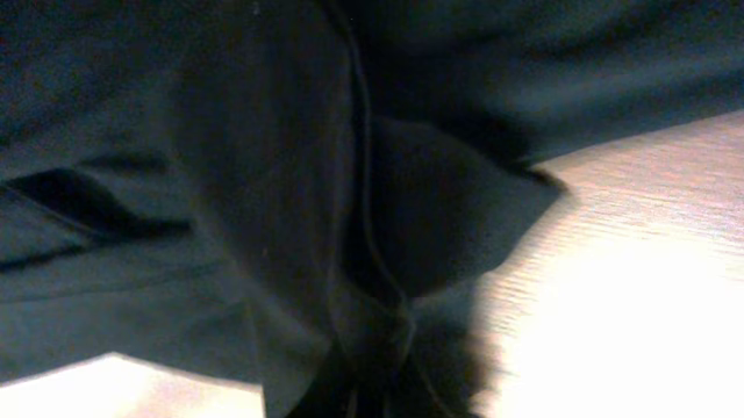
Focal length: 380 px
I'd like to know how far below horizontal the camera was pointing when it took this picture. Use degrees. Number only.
67

